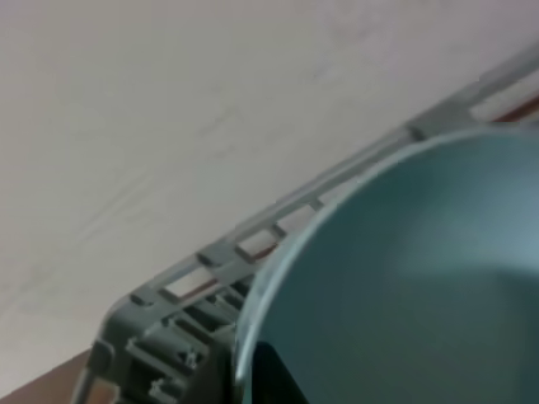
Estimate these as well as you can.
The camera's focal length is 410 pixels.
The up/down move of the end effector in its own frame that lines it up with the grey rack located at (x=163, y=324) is 18.8 cm down.
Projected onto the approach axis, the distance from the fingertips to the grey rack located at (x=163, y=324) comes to 26.1 cm.
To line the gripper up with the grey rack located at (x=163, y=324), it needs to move 7.0 cm to the left.
